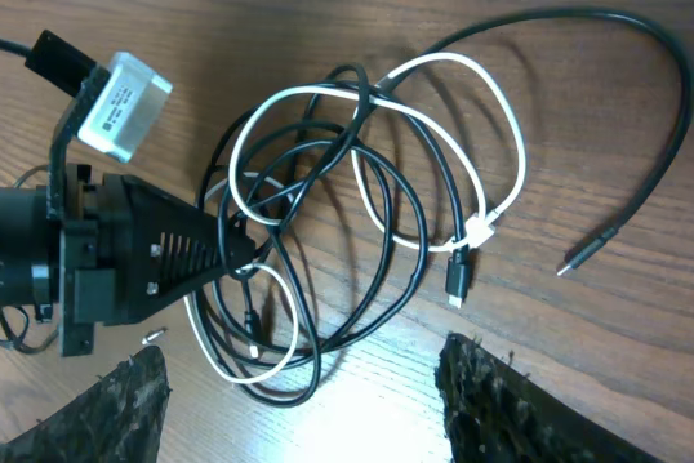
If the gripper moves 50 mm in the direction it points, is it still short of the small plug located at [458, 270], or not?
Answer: Yes
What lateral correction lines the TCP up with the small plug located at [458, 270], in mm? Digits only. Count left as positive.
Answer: -90
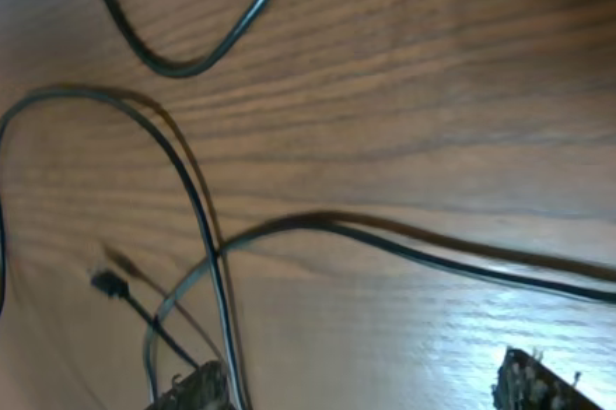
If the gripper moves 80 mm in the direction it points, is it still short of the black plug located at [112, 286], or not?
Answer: Yes
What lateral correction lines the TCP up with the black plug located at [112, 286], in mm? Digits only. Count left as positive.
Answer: 155
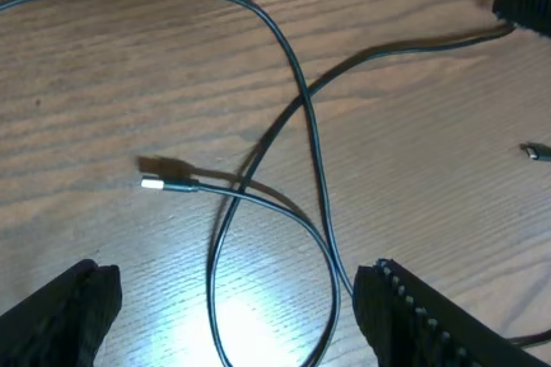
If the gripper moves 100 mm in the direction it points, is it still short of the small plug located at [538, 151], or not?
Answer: Yes
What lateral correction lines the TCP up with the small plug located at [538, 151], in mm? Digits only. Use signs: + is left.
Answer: -246
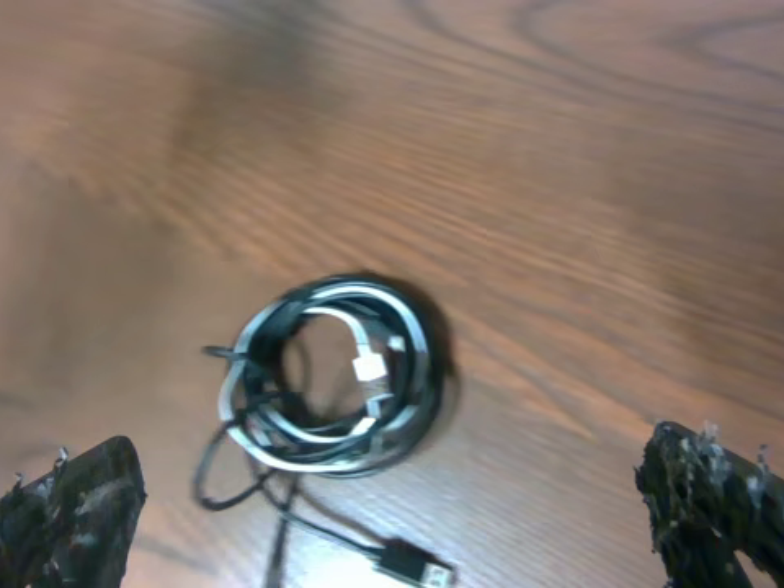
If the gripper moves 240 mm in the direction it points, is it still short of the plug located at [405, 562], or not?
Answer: No
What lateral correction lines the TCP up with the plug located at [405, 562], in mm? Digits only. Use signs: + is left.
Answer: -15
